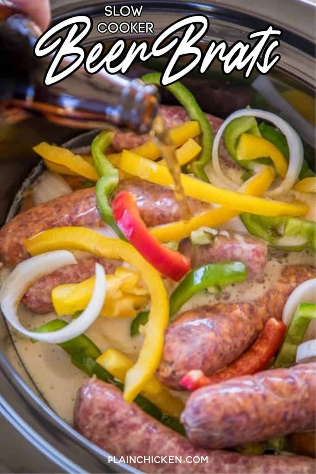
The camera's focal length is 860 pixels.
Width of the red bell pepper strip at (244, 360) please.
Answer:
I'd say 11mm.
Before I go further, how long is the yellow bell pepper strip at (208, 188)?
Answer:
It's about 109mm long.
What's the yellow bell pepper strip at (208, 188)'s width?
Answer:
The yellow bell pepper strip at (208, 188): about 10mm.
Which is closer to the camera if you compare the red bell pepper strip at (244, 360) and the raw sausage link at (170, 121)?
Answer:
the red bell pepper strip
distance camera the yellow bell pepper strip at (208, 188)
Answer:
Estimated at 484mm.
